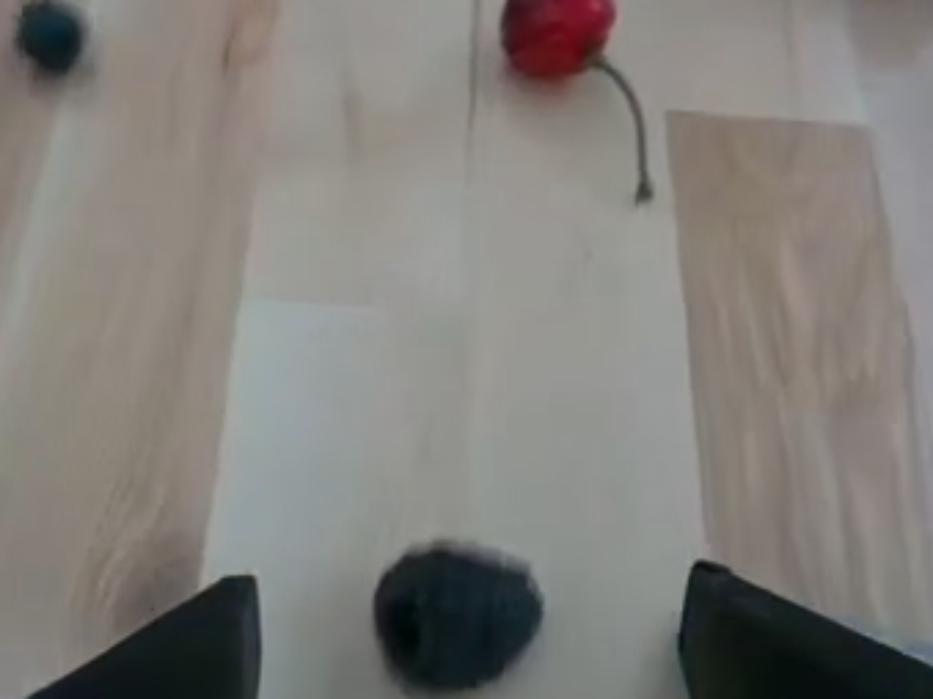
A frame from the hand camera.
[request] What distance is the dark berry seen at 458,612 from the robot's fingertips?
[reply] 2.6 cm
